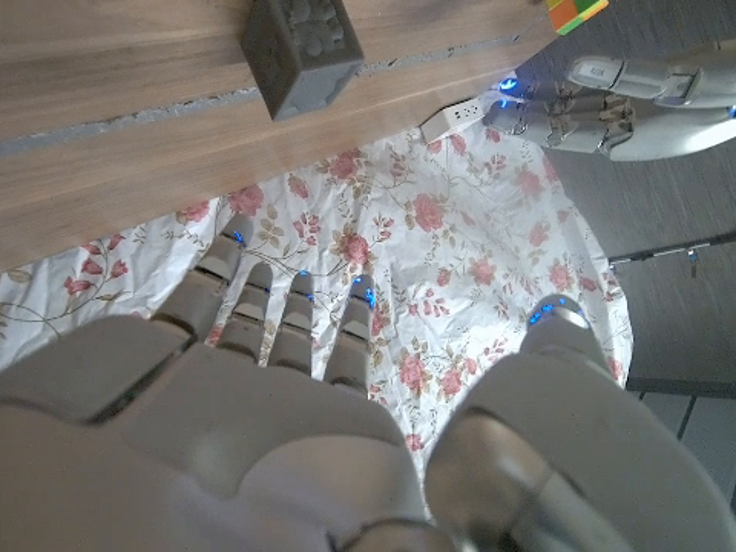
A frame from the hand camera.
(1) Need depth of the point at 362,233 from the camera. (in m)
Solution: Roughly 0.638 meters.
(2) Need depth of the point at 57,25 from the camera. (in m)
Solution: Roughly 0.150 meters.
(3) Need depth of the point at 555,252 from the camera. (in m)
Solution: Roughly 0.981 meters.
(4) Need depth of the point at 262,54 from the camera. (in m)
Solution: Roughly 0.222 meters.
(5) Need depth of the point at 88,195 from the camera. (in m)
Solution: Roughly 0.305 meters.
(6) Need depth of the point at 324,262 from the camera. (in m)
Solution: Roughly 0.592 meters.
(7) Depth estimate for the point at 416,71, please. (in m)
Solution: It's about 0.474 meters away.
